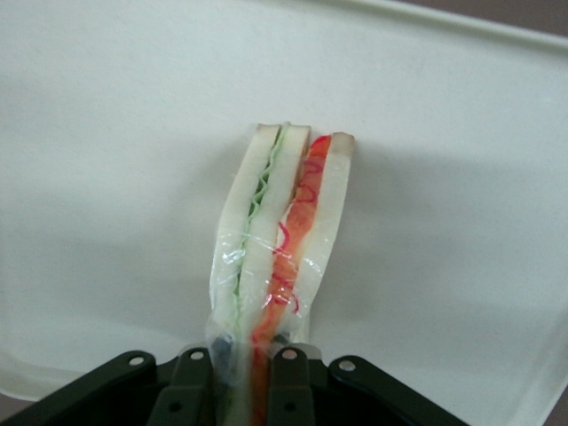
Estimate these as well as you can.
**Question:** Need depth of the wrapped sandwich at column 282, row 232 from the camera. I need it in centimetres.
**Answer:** Approx. 13.3 cm

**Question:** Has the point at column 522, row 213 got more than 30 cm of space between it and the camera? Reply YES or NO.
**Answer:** NO

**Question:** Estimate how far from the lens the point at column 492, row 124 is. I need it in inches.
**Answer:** Approx. 6.8 in

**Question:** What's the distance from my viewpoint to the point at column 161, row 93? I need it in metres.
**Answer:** Approx. 0.171 m

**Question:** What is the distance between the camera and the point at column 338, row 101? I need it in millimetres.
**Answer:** Approx. 171 mm

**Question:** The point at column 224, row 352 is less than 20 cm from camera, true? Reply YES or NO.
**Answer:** YES

